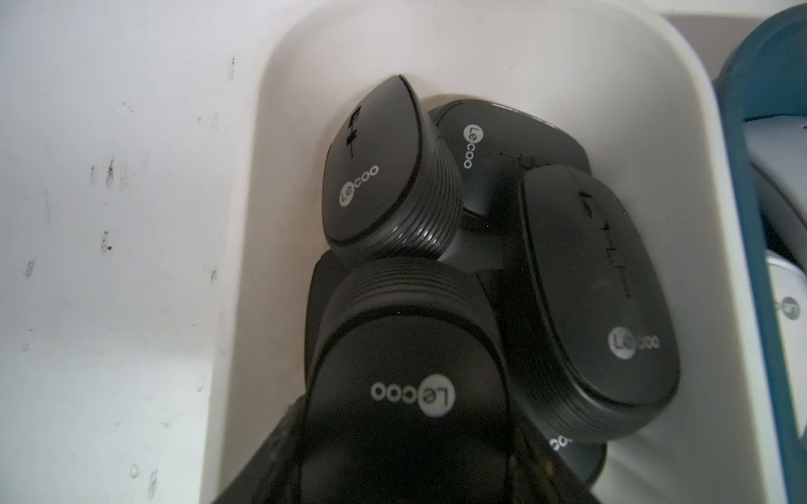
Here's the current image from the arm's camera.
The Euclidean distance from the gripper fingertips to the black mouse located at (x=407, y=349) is 3.5 cm.
